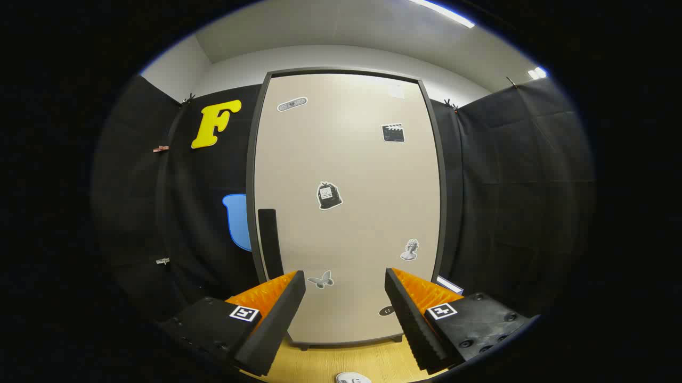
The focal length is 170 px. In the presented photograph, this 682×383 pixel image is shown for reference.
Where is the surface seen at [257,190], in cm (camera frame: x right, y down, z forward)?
(-14.8, -1.5, 27.0)

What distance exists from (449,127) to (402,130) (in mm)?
853

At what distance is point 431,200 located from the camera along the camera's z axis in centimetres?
30.5

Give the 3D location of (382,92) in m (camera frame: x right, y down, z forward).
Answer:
(0.077, -0.250, 0.291)

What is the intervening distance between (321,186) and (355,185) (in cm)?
5.6

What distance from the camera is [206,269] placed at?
1.948 feet

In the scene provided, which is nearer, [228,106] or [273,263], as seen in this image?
[273,263]

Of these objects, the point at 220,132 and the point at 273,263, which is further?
the point at 220,132

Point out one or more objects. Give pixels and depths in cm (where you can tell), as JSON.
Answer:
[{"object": "black vertical handle", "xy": [269, 242], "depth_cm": 27.3}, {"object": "tall beige shoe cabinet", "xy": [346, 159], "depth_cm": 28.5}, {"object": "light wooden floor", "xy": [341, 359]}]

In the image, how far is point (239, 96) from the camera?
68.6 centimetres

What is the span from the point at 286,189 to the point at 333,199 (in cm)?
8.0

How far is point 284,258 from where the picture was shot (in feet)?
0.907

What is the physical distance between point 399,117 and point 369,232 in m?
0.254

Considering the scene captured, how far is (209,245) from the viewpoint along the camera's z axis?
0.614 meters

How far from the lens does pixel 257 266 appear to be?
27.2 centimetres

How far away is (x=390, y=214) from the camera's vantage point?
0.296 metres

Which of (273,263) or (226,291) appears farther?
(226,291)

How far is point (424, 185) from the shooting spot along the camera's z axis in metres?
0.302
